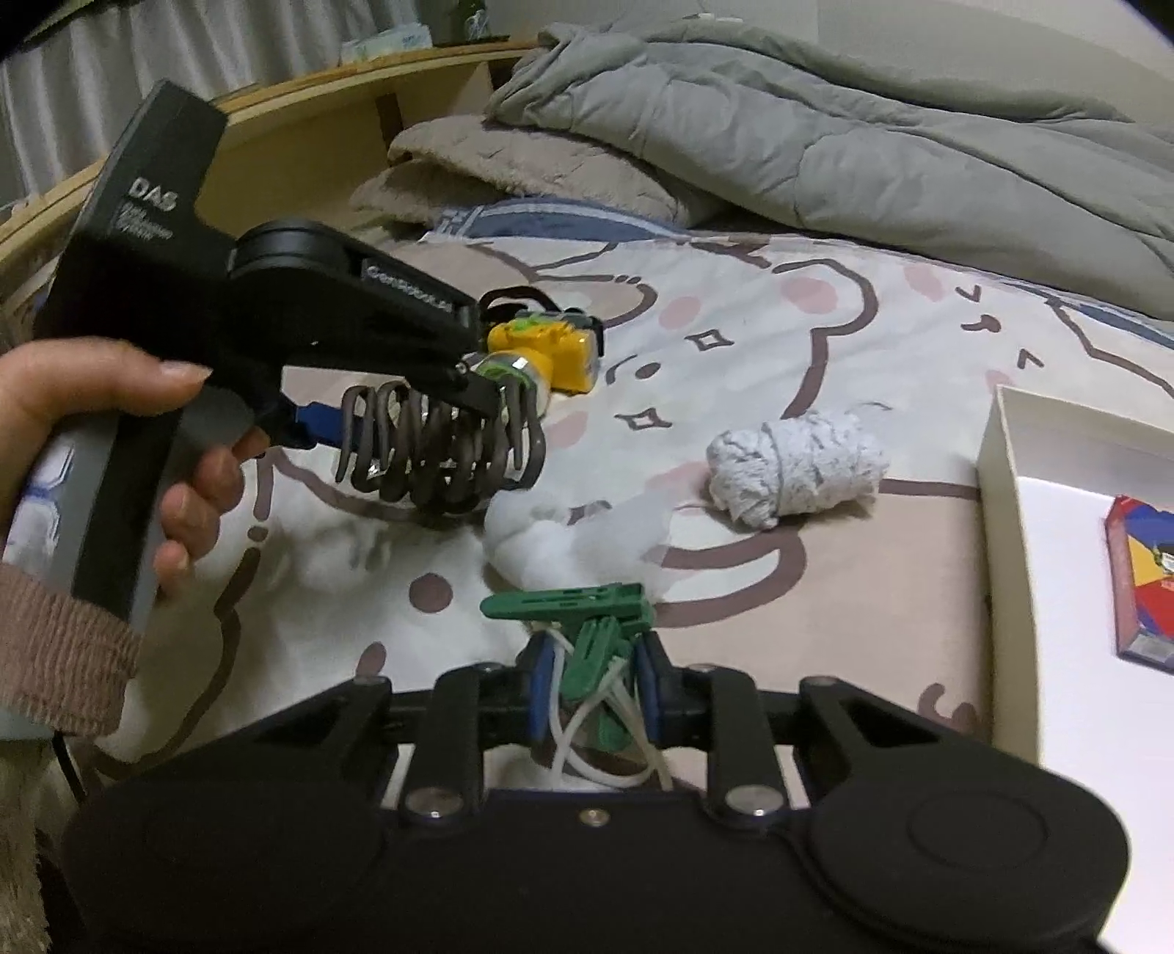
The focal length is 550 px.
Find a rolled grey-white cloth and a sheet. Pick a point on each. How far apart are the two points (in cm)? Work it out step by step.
Rolled grey-white cloth: at (800, 469), depth ≈ 21.7 cm
Sheet: at (844, 572), depth ≈ 21.0 cm
Gap across the image ≈ 4.6 cm
Depth gap = 21.7 − 21.0 = 0.7 cm
Straight-line distance = √(gap across the image² + depth gap²) = √(4.6² + 0.7²) = 4.7 cm
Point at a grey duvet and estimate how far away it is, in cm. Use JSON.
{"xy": [844, 146], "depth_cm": 50.3}
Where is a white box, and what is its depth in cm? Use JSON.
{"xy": [997, 514], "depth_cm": 19.0}
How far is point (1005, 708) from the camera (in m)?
0.132
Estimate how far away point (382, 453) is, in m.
0.228
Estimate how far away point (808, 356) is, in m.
0.334
